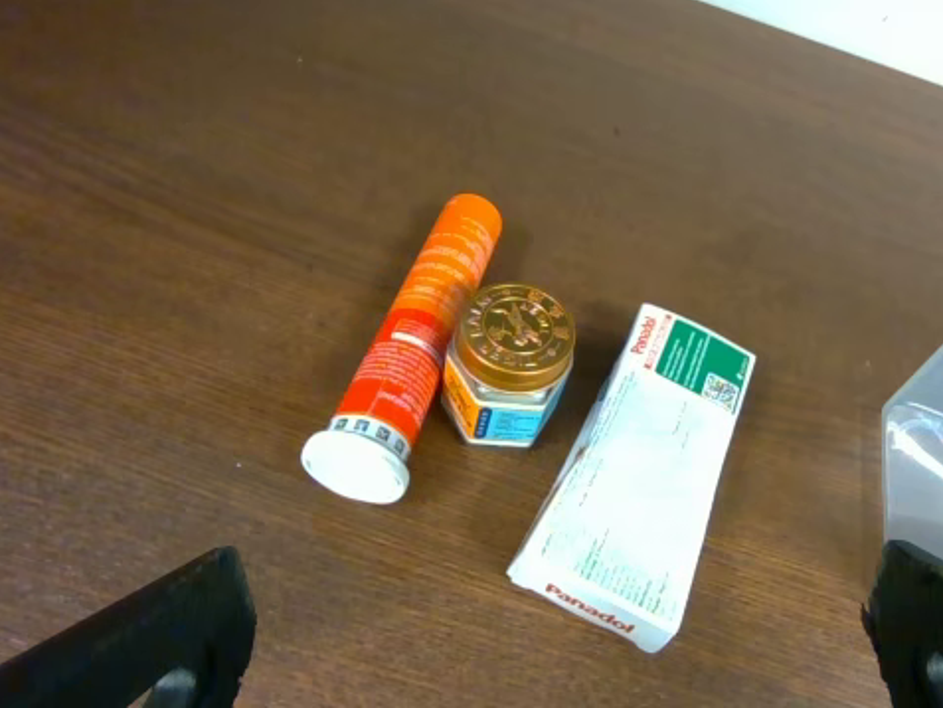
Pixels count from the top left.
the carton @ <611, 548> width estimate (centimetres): 5
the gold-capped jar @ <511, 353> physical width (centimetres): 4
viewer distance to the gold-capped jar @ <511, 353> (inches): 8
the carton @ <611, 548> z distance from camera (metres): 0.20
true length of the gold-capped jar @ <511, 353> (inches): 2
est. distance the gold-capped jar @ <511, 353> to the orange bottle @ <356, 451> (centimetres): 6
